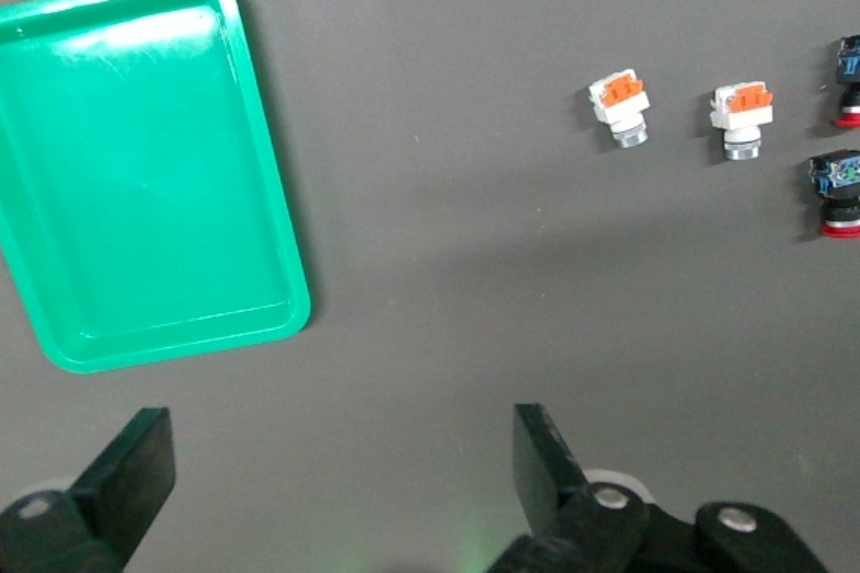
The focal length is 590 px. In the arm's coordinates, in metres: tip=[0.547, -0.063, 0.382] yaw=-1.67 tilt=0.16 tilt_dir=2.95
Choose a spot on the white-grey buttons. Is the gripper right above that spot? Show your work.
White-grey buttons: pixel (619, 107)
Where the gripper would land: (376, 187)
Offset right in the picture ~ 0.206 m
Offset up in the picture ~ 0.071 m
Picture right, in the arm's axes = (cos(yaw), sin(yaw)) = (cos(-1.67), sin(-1.67)) = (-0.099, -0.995)
Picture up, in the arm's axes = (-sin(yaw), cos(yaw)) = (0.995, -0.099)
Move = offset right * picture right + offset up * picture up = 0.206 * (-0.099, -0.995) + 0.071 * (0.995, -0.099) = (0.050, -0.212) m
Target = tip + move = (0.547, -0.063) + (0.050, -0.212) = (0.597, -0.275) m
Distance to move = sqrt(0.050**2 + (-0.212)**2) = 0.218 m
Lined up (within 0.02 m)? 0.218 >= 0.02, so no
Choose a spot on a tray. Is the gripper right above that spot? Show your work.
Tray: pixel (121, 172)
Where the gripper would land: (376, 187)
Offset right in the picture ~ -0.234 m
Offset up in the picture ~ 0.019 m
Picture right, in the arm's axes = (cos(yaw), sin(yaw)) = (cos(-1.67), sin(-1.67)) = (-0.099, -0.995)
Picture up, in the arm's axes = (-sin(yaw), cos(yaw)) = (0.995, -0.099)
Move = offset right * picture right + offset up * picture up = -0.234 * (-0.099, -0.995) + 0.019 * (0.995, -0.099) = (0.042, 0.231) m
Target = tip + move = (0.547, -0.063) + (0.042, 0.231) = (0.589, 0.168) m
Distance to move = sqrt(0.042**2 + 0.231**2) = 0.235 m
Lined up (within 0.02 m)? 0.235 >= 0.02, so no
